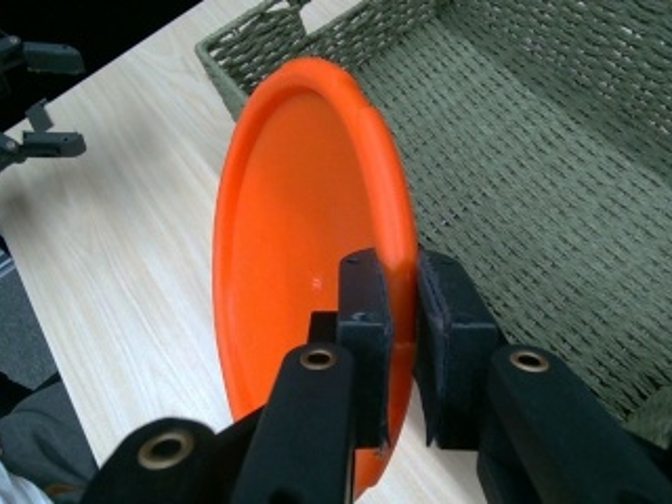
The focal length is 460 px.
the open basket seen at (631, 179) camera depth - 0.350 m.
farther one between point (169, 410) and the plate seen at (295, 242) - Point (169, 410).
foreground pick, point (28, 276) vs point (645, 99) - Point (645, 99).
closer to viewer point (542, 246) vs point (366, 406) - Point (366, 406).
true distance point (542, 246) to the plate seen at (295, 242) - 0.219 m.
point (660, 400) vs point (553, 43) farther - Point (553, 43).
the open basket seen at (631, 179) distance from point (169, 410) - 0.406 m.
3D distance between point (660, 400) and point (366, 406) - 0.277 m.
